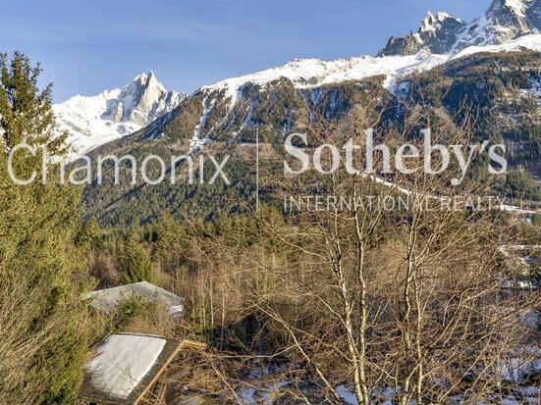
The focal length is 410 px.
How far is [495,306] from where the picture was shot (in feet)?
18.9

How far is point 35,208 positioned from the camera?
41.8 ft

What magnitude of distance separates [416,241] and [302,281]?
1698 millimetres

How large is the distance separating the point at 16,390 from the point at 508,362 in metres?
10.9

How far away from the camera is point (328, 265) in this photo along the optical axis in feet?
19.4

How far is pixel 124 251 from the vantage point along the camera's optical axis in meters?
52.9

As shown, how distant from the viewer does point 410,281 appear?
552 centimetres

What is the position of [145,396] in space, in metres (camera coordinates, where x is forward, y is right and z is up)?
(17.52, -5.16, -7.93)

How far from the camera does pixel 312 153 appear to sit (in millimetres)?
5346

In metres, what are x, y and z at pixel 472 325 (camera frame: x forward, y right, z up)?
(6.22, 2.93, -1.75)

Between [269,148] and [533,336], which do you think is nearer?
[269,148]

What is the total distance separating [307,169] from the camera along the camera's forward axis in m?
5.50

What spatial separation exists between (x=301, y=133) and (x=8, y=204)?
31.7 ft

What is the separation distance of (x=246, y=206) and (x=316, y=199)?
95 cm

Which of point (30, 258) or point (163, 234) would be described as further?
point (163, 234)

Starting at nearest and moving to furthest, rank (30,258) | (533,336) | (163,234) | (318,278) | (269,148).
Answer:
(269,148), (318,278), (533,336), (30,258), (163,234)

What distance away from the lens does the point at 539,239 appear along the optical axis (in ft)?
21.5

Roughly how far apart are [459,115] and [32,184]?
1277 cm

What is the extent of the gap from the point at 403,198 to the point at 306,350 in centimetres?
287

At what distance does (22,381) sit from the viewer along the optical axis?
35.2 ft

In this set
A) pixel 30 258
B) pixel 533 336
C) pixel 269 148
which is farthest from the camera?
pixel 30 258

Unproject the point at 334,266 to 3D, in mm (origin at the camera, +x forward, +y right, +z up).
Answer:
(5793, 877, -856)

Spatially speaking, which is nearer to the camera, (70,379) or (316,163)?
(316,163)
